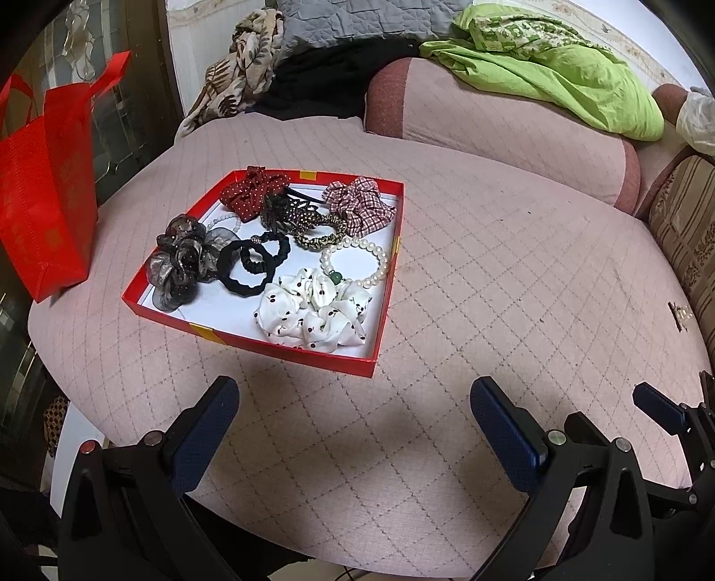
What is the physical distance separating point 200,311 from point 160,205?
293mm

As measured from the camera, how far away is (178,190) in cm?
39.4

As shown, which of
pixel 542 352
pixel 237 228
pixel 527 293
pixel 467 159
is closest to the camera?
pixel 542 352

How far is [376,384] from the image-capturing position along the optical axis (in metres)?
0.200

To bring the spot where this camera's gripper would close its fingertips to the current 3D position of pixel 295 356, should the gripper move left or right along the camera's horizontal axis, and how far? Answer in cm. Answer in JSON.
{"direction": "left", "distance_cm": 4.4}

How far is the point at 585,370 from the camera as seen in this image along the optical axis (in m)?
0.203

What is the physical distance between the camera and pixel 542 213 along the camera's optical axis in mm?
370

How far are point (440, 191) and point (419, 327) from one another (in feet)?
0.832

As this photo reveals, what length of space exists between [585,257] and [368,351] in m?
0.375

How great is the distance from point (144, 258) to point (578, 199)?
815mm

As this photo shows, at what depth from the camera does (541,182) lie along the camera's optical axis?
0.456 m

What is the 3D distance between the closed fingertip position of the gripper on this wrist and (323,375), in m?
0.079

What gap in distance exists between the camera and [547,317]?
9.71 inches

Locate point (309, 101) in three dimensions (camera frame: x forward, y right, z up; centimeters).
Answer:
(57.8, -12.0, 51.9)

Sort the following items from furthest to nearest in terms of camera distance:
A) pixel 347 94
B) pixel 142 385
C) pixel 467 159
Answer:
1. pixel 347 94
2. pixel 467 159
3. pixel 142 385

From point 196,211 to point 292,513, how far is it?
0.350 meters

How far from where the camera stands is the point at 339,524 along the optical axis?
140 mm

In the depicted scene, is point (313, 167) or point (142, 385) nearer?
point (142, 385)

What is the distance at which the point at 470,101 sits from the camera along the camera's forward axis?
45.9 cm

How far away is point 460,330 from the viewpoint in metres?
0.234

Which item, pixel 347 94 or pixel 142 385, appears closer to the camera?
pixel 142 385

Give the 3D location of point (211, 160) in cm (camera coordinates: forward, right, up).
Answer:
(46.3, -30.1, 28.9)

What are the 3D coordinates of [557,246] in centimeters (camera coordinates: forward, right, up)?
(32.3, 30.1, 7.9)

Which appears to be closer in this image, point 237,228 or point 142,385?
point 142,385

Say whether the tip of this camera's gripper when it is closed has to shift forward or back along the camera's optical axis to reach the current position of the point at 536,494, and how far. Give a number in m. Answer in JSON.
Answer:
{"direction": "back", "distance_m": 0.088}

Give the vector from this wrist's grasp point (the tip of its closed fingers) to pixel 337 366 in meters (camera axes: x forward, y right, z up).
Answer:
(0.067, -0.013, -0.015)

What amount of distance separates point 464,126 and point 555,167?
248 millimetres
